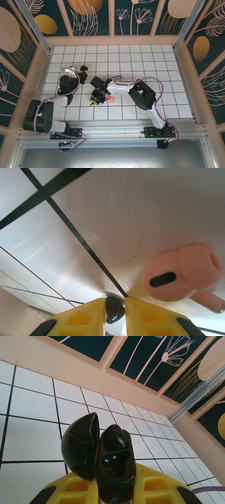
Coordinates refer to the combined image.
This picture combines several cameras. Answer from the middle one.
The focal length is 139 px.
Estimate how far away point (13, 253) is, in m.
0.12
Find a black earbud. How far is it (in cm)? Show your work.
Position in the image: (114, 311)
Endpoints: (115, 297), (115, 322)
Span in the image = 322 - 297 = 25 px
True span ≈ 1.7 cm
Distance from the camera = focal length * true span / span in the image = 139 * 1.7 / 25 = 9.5 cm
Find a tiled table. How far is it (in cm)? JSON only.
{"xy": [141, 210], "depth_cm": 4.1}
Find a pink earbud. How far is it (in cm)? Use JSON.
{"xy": [182, 273], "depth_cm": 3.9}
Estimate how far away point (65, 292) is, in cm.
14.4
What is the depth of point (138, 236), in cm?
4.9
